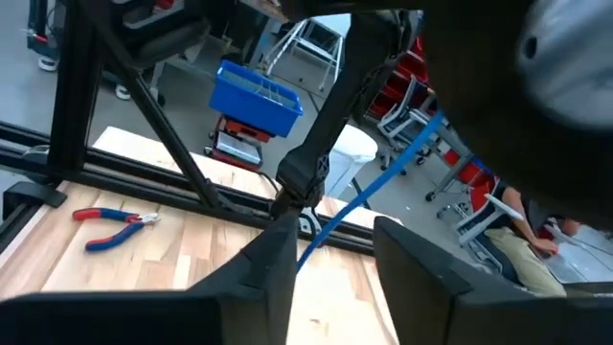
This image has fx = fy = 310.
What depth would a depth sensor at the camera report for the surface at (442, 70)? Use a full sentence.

The surface at (442, 70) is at a depth of 0.071 m.

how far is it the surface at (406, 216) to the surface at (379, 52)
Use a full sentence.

The 3D distance between the surface at (406, 216) and the surface at (379, 52) comes to 2.590 m.

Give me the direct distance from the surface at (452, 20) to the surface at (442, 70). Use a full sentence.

The surface at (442, 70) lies at a distance from the surface at (452, 20) of about 0.010 m.

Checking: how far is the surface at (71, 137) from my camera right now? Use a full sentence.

Measured from the camera, the surface at (71, 137) is 0.421 m away.

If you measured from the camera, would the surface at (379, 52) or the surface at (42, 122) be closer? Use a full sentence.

Of the two, the surface at (379, 52) and the surface at (42, 122), the one nearest the camera is the surface at (379, 52).

